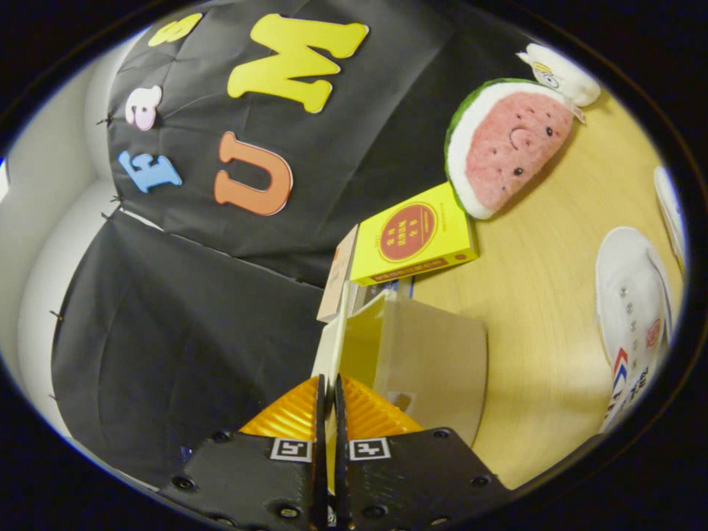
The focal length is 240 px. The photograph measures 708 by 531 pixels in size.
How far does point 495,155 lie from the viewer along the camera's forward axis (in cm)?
24.4

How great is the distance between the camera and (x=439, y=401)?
17.0cm

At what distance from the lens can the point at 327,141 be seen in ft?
1.87

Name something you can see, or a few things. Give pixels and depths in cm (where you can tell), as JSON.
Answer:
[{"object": "storage box", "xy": [432, 361]}, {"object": "yellow carton", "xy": [414, 236], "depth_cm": 43.6}, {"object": "watermelon plush", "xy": [509, 144], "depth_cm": 22.0}, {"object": "white shoe", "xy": [635, 317]}, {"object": "wooden table", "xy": [543, 295]}]

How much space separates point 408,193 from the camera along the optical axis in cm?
66.5

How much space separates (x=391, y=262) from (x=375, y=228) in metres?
0.14

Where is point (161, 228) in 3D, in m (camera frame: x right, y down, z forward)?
(-1.043, -0.243, 0.961)

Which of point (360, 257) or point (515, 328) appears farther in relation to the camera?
point (360, 257)

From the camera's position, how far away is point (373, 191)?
2.237 feet

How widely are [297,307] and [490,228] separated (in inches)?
35.44

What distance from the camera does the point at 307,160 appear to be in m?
0.63

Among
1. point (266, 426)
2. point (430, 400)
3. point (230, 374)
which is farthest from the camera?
point (230, 374)

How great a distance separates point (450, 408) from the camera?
0.17m

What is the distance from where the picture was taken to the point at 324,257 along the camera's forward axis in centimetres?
96.8

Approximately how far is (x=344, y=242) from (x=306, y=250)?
257 millimetres

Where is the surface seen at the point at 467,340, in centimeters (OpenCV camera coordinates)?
(12.8, 9.5, 23.2)

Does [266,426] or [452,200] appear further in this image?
[452,200]

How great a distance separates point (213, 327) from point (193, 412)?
19.60 inches
